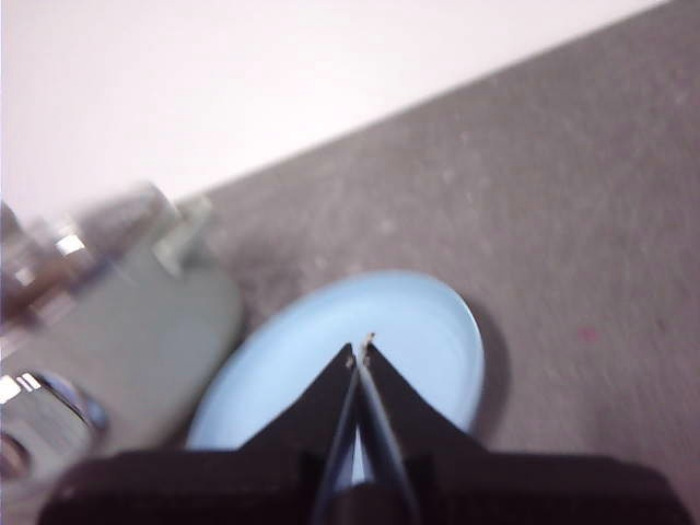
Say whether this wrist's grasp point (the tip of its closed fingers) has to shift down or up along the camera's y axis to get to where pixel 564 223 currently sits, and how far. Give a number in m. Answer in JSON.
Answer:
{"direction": "up", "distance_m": 0.053}

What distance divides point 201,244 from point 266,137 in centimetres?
49.4

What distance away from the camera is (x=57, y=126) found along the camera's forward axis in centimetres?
89.6

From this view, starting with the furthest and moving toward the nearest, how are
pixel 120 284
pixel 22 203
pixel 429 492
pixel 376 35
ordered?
pixel 22 203 > pixel 376 35 > pixel 120 284 > pixel 429 492

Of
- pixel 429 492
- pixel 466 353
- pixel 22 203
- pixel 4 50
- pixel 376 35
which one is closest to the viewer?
pixel 429 492

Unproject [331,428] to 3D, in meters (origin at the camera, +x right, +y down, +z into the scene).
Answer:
(-0.005, 0.029, 0.086)

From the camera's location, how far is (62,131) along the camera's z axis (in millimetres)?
902

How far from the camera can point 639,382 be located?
243 millimetres

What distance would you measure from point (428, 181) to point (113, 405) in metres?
0.358

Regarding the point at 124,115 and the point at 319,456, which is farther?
the point at 124,115

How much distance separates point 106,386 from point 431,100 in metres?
0.590

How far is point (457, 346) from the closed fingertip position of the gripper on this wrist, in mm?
188

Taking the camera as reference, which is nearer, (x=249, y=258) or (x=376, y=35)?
(x=249, y=258)

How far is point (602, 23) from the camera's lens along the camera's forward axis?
64.9 cm

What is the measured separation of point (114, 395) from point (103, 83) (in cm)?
69.0

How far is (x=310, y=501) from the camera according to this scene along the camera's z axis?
0.066 metres

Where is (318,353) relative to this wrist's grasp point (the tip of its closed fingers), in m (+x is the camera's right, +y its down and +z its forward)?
(-0.030, 0.043, 0.233)

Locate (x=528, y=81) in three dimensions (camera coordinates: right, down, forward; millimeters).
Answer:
(211, -223, 616)

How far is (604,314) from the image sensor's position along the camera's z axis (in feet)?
0.932

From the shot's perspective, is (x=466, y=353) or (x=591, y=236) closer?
(x=466, y=353)

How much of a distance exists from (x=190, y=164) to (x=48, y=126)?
0.267m

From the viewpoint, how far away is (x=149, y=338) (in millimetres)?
337

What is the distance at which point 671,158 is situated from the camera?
1.209 ft

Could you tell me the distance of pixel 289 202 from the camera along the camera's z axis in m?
0.664

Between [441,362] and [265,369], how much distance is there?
14.0 cm

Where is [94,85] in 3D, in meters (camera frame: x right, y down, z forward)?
(-0.445, -0.295, 0.834)

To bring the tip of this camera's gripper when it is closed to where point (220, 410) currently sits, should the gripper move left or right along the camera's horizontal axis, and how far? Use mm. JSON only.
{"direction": "left", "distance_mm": 97}
